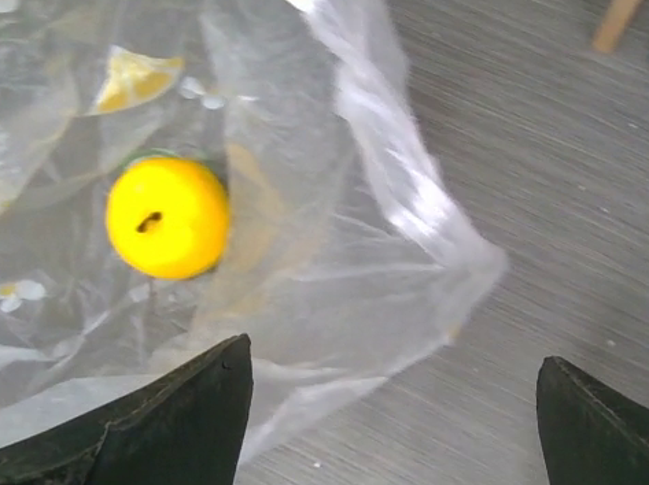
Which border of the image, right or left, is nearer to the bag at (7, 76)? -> Left
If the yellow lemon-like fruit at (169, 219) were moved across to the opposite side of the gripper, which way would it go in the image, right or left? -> Right
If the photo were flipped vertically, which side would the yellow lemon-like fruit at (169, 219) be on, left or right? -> Left
